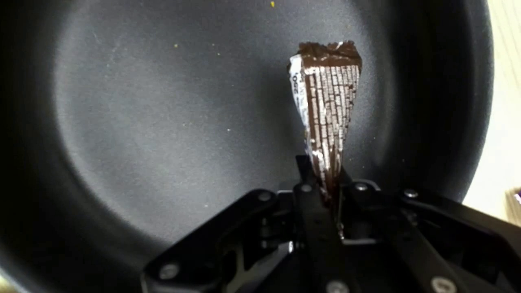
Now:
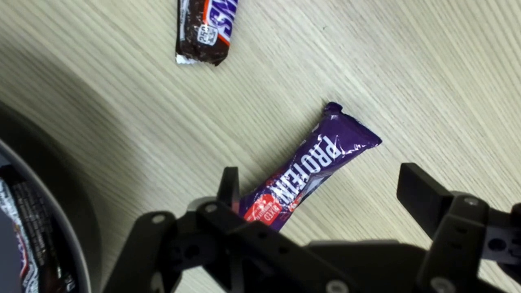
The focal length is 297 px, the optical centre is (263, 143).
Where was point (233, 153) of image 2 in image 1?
out of view
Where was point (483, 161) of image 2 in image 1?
out of view
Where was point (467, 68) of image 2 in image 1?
out of view
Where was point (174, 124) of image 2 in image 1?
out of view
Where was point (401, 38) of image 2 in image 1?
out of view
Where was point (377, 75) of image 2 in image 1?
out of view
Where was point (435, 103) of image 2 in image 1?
out of view
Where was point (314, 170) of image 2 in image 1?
out of view
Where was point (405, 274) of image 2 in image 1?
on the gripper
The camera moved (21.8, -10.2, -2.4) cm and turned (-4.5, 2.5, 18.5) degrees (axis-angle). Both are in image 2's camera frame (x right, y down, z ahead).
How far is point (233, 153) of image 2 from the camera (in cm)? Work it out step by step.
Same point in image 1: out of view, so can't triangulate
Depth by eye ≈ 23.5 cm
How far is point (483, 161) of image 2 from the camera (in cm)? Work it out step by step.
Same point in image 1: out of view, so can't triangulate
Depth by eye ≈ 26.3 cm
